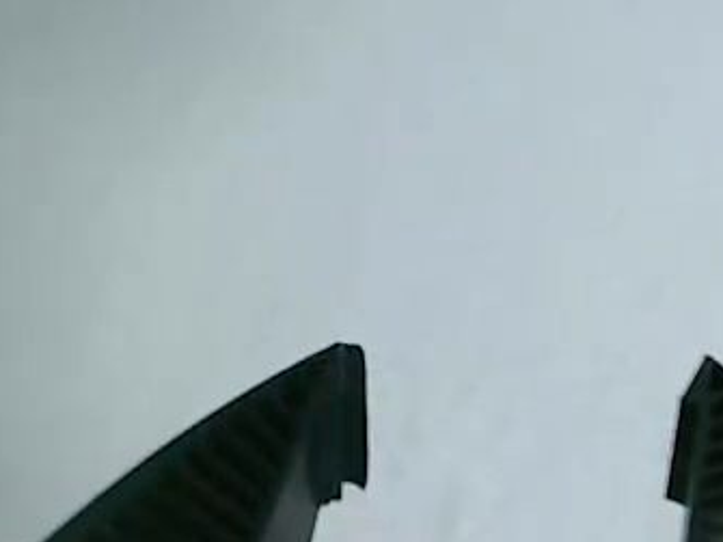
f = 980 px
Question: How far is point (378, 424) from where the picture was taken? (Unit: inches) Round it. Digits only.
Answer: 12

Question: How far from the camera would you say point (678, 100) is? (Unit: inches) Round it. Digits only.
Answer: 12

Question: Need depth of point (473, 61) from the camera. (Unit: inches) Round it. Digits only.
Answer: 12

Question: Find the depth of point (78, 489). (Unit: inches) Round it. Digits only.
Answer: 11

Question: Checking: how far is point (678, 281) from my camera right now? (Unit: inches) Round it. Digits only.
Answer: 12

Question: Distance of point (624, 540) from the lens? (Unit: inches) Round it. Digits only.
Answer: 12

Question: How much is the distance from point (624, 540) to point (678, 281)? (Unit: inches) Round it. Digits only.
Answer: 3

